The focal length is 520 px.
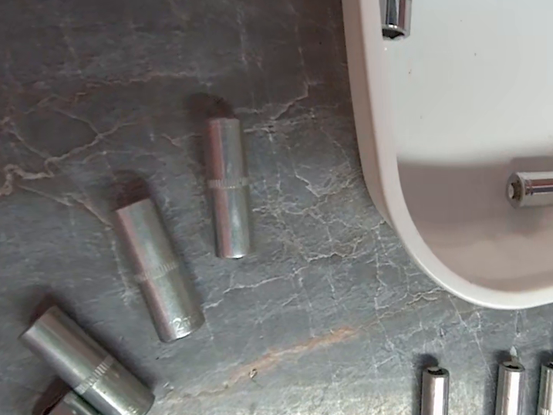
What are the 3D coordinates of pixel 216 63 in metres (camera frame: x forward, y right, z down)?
(0.207, -0.020, -0.050)

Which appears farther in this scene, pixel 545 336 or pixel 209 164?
pixel 545 336

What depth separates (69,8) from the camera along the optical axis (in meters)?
0.201

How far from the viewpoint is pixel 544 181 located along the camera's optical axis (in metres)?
0.217

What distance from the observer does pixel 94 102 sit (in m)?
0.204

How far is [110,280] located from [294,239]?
6.8cm

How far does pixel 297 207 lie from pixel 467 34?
0.100 m

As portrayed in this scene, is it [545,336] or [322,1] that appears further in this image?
[545,336]

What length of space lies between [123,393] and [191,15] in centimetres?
13.0

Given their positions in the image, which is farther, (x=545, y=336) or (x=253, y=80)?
(x=545, y=336)

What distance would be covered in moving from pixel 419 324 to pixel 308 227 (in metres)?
0.065

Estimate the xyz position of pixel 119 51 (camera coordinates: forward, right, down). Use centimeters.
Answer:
(20.3, -5.2, -5.2)

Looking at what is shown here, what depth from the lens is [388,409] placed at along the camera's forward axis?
0.225m

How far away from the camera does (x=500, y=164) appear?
21.8cm

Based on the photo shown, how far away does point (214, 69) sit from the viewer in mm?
207

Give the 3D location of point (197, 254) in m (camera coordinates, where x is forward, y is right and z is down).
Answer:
(0.212, -0.028, 0.017)

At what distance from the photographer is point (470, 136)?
216mm

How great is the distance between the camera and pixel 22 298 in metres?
0.207

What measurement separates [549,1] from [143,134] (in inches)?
7.07

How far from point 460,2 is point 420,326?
5.24 inches

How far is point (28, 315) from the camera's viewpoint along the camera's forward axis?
20.7 cm
